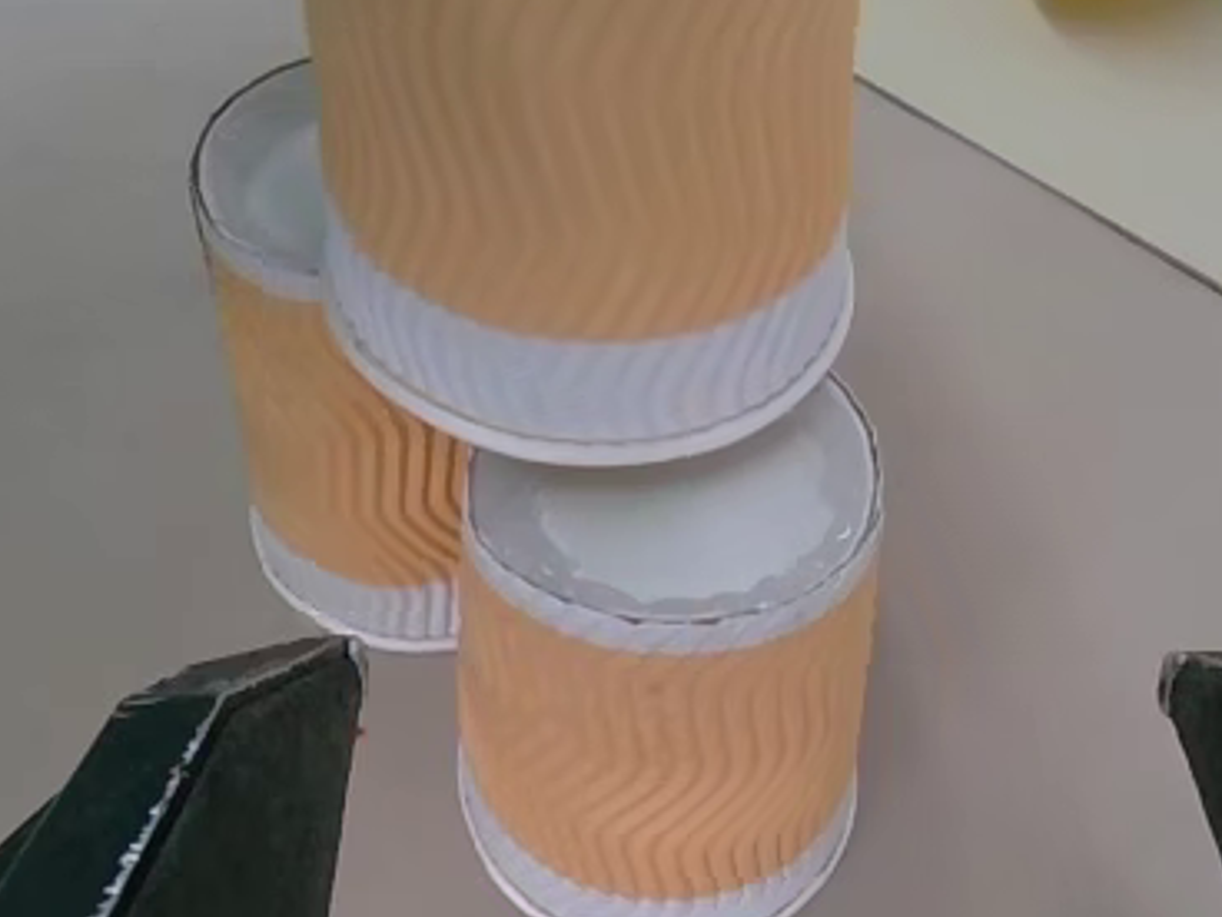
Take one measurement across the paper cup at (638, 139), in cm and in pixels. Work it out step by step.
Physical size ≈ 5.9 cm
Endpoints: (323, 139), (848, 139)
Apparent size = 848 − 323 = 525 px
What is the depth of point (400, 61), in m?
0.129
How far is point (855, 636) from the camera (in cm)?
18.1
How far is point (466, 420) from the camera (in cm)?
15.4
